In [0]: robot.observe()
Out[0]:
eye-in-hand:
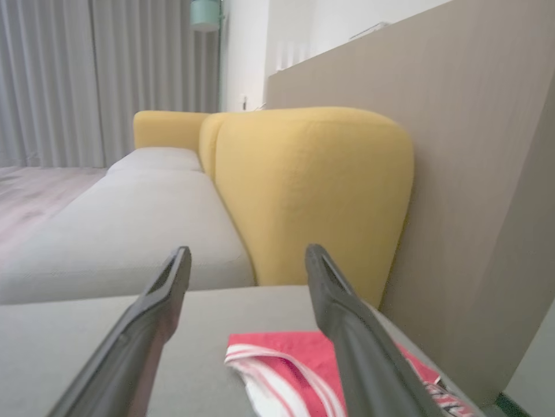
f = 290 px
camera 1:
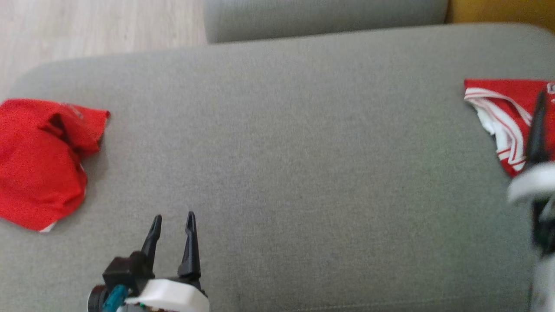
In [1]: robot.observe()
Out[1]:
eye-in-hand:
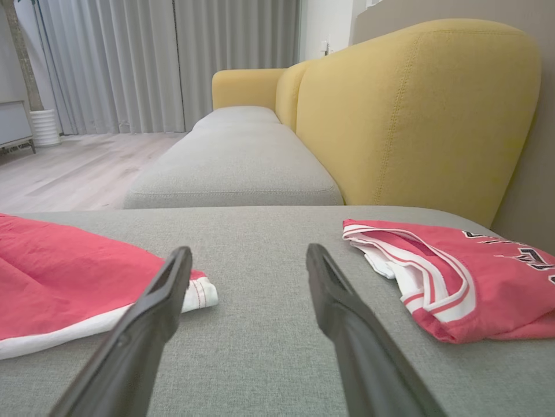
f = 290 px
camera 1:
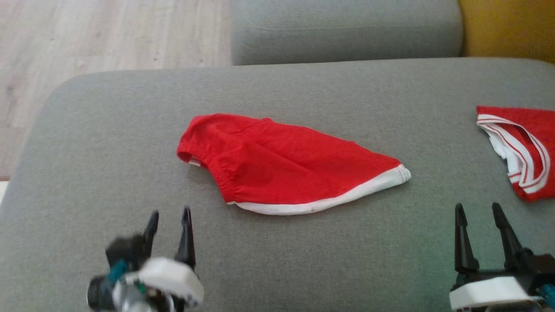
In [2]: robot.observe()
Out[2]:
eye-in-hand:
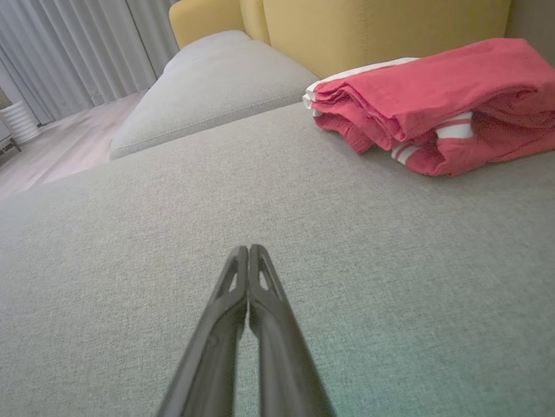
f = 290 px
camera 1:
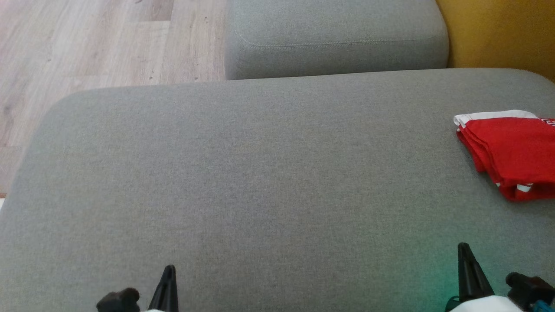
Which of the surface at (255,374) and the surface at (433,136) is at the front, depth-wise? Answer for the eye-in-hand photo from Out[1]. the surface at (255,374)
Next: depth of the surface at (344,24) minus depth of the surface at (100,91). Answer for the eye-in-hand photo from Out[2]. -2.762m
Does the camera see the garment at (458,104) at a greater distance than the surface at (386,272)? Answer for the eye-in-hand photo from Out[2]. yes
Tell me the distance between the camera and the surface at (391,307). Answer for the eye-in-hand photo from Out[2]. 0.160m
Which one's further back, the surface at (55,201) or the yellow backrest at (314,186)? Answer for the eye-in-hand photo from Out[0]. the surface at (55,201)
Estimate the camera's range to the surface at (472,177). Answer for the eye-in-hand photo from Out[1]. 0.632m
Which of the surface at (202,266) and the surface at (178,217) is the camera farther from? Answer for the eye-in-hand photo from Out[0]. the surface at (178,217)
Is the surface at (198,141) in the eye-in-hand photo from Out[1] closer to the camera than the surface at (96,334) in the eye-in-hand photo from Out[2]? no
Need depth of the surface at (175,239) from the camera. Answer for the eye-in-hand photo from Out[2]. 0.225m
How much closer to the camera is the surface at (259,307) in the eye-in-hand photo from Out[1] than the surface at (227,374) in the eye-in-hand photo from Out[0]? 0.042m
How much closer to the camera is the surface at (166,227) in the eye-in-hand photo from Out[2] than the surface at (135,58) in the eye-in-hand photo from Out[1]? 3.055m
